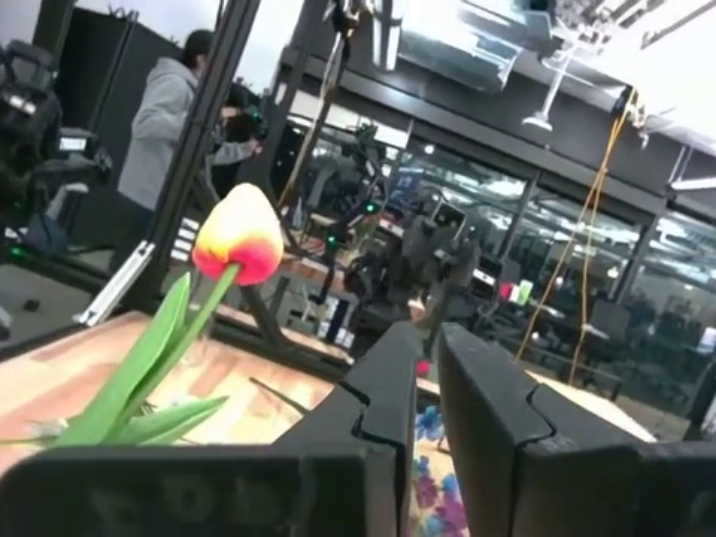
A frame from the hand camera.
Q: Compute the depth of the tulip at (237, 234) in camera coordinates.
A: 7.2 inches.
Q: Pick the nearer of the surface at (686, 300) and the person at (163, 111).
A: The person at (163, 111).
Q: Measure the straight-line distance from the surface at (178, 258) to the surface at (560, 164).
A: 179.7 inches.
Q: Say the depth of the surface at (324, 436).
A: 2.4 inches.
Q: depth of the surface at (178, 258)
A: 31.3 inches.
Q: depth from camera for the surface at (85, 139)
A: 36.5 inches.
